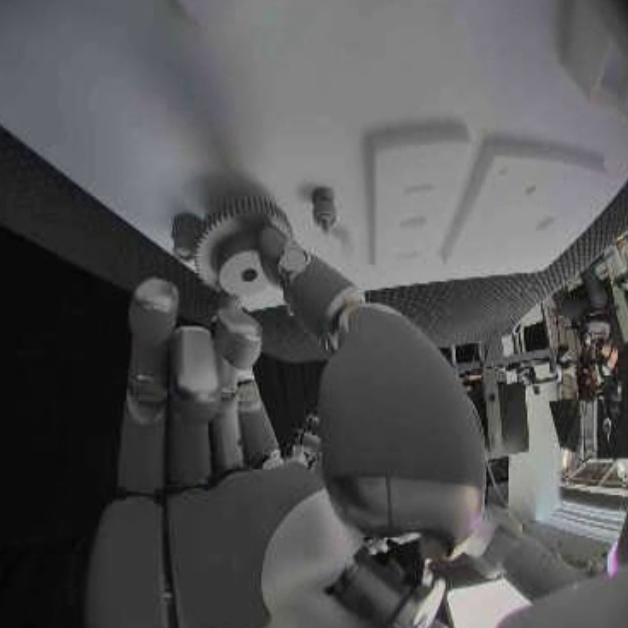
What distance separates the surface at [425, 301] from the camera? 31 cm
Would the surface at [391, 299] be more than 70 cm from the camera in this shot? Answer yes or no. no
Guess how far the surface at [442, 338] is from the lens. 53 cm
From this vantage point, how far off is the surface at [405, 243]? 17 cm
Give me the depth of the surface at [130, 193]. 11 cm
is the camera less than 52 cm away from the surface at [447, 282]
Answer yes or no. yes
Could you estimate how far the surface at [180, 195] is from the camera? 12 cm
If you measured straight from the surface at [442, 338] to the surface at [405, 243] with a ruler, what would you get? 44 cm
